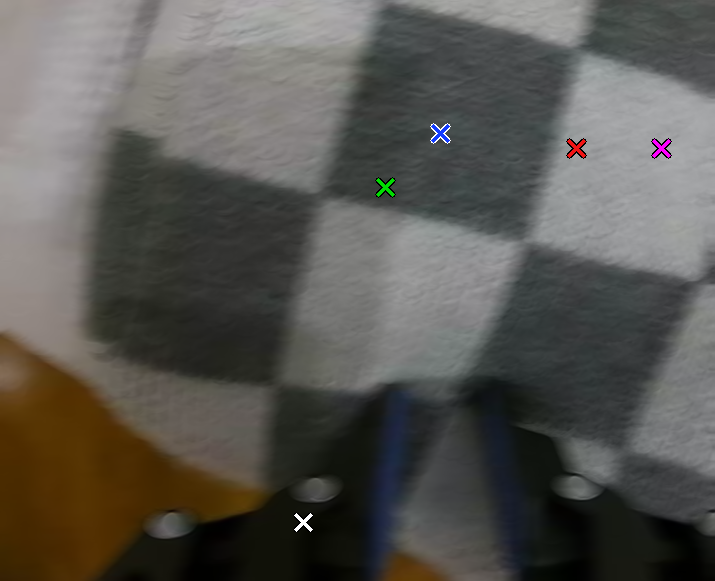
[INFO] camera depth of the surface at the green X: 0.100 m
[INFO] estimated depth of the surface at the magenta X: 0.085 m
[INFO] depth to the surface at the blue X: 0.095 m
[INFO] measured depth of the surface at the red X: 0.090 m
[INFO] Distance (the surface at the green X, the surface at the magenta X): 0.063 m
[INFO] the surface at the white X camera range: 0.070 m
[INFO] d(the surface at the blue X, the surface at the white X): 0.080 m
